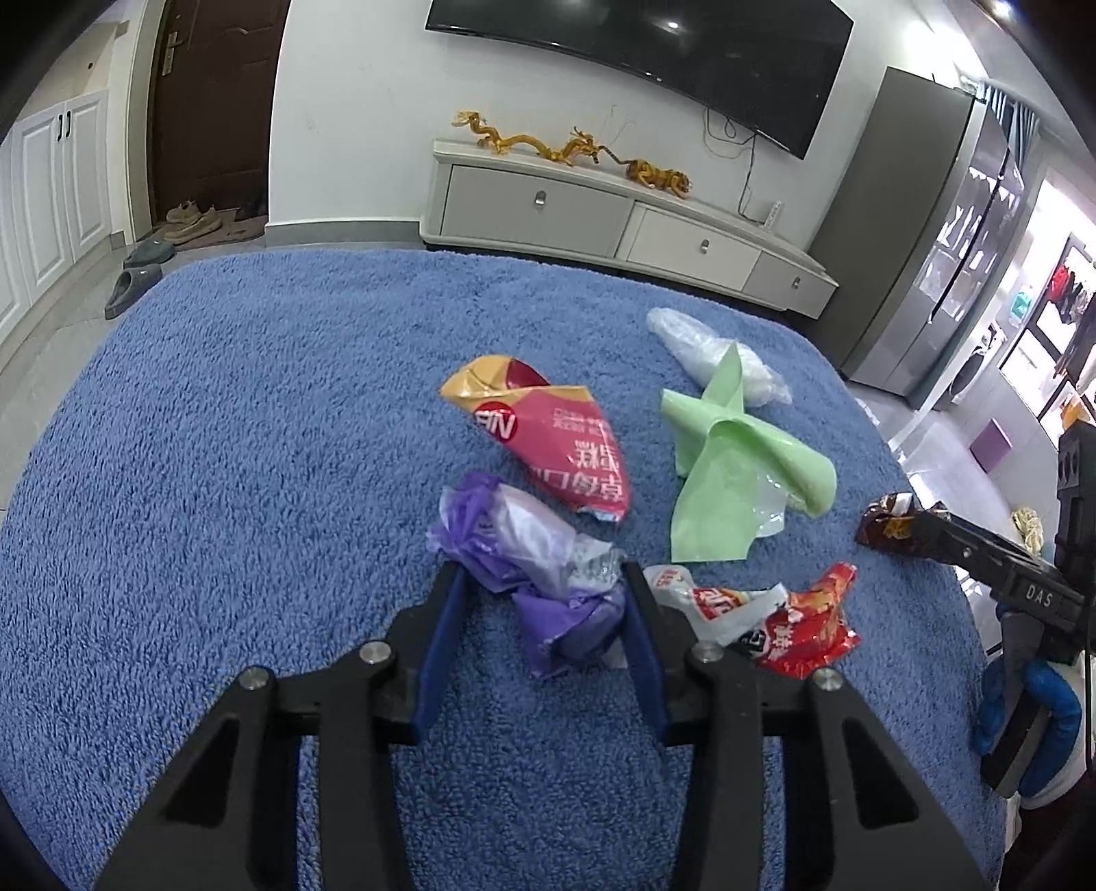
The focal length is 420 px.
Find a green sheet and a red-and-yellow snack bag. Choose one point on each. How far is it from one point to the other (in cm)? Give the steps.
Green sheet: at (733, 480), depth ≈ 15.2 cm
Red-and-yellow snack bag: at (549, 439), depth ≈ 13.6 cm
Difference in the image plane ≈ 7.4 cm
Depth difference = 15.2 - 13.6 = 1.6 cm
Total distance = √(difference in the image plane² + depth difference²) = √(7.4² + 1.6²) = 7.6 cm
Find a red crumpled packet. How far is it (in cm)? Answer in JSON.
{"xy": [781, 617], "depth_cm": 11.7}
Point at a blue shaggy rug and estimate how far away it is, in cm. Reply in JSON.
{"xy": [206, 480], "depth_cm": 12.1}
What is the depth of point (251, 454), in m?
0.134
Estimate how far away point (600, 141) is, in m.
1.166
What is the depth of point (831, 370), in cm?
32.7
